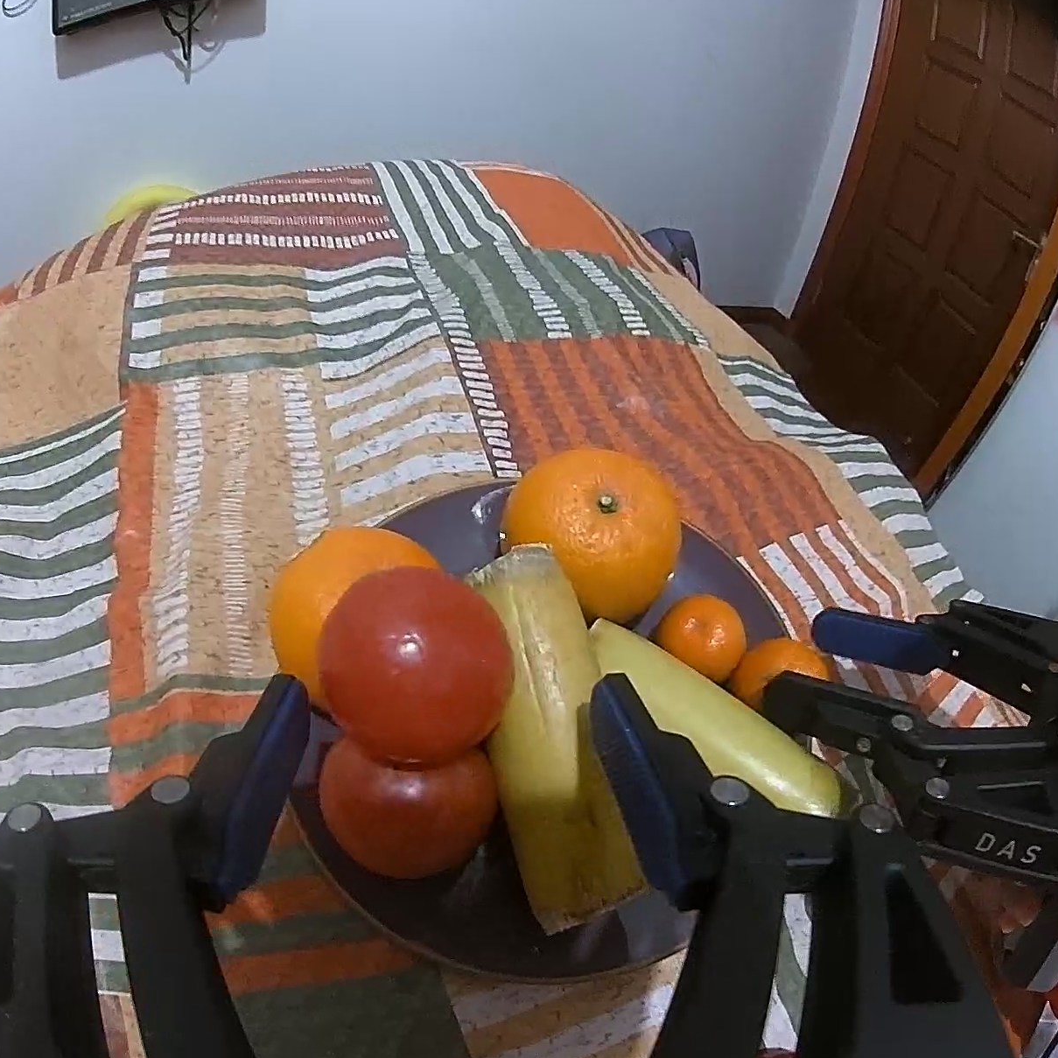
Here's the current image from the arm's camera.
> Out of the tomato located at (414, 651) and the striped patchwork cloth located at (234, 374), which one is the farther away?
The striped patchwork cloth
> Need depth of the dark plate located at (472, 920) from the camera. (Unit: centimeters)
13.1 centimetres
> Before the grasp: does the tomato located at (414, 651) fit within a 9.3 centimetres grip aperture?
Yes
